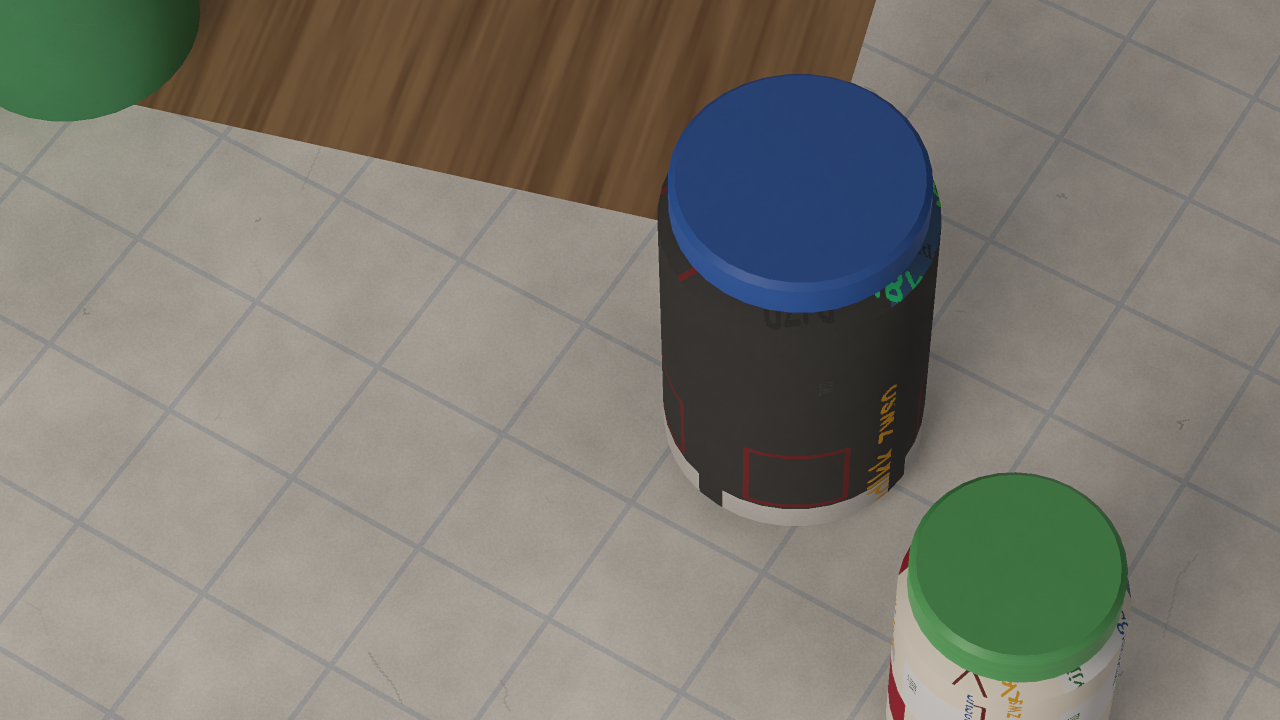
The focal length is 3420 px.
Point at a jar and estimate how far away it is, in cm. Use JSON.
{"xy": [797, 298], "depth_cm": 98.7}
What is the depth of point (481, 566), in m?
1.097
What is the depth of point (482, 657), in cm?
108.0
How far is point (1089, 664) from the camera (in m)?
0.977
